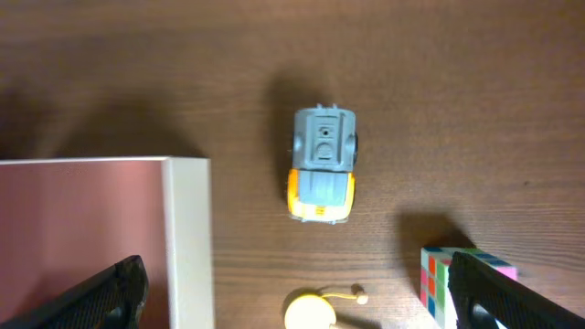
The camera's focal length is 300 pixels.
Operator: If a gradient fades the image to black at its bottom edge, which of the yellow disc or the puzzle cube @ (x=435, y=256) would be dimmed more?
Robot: The yellow disc
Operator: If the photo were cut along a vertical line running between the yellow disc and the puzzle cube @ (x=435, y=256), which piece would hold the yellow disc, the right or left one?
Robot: Left
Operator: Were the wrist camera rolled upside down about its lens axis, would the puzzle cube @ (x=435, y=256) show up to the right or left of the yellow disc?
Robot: Left
